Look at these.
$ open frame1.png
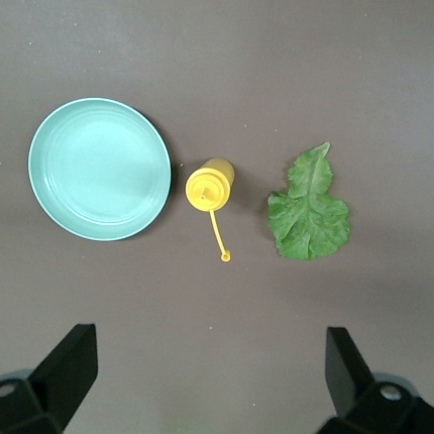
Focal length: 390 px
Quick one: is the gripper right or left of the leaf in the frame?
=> left
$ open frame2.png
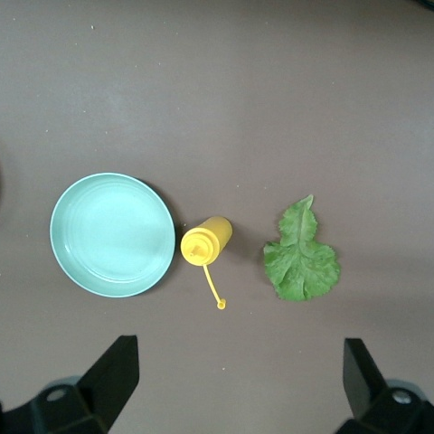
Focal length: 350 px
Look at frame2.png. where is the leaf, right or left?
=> right
